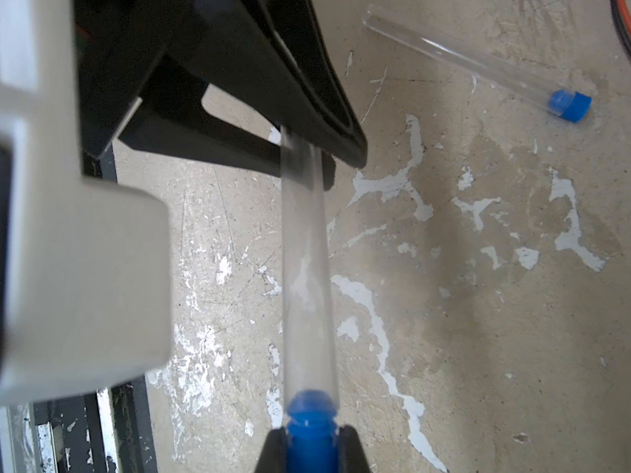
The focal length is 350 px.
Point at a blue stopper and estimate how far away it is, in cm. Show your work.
Location: (313, 453)
Edge pixels: (288, 445), (336, 444)
Span in pixels = √((336 − 288)² + (445 − 444)²) = 48 px
Physical span ≈ 1.2 cm
Depth = focal length × physical span ÷ span in pixels = 350 × 1.2 ÷ 48 = 8.8 cm
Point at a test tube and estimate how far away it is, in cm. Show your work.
Location: (564, 102)
Edge pixels: (365, 15), (586, 112)
Span in pixels = √((586 − 365)² + (112 − 15)²) = 241 px
Physical span ≈ 16.1 cm
Depth = focal length × physical span ÷ span in pixels = 350 × 16.1 ÷ 241 = 23.4 cm
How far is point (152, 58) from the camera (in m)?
0.084
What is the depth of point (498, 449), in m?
0.229
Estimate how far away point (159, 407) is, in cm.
25.2
